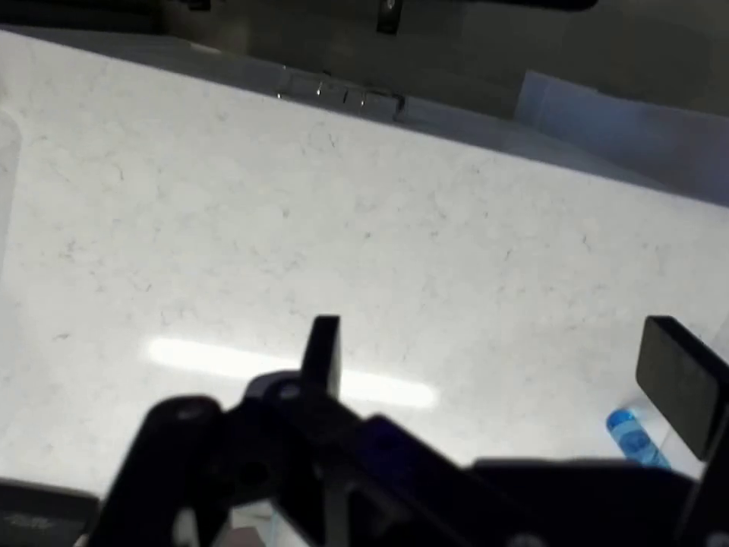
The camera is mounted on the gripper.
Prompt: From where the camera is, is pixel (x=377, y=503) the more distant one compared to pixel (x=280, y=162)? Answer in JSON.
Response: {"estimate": false}

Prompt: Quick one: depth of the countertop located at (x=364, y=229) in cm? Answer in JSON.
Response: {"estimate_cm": 51.4}

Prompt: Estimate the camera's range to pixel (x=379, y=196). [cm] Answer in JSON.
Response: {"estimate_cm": 50.3}

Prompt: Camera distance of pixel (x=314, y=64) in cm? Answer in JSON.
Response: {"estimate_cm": 120.6}

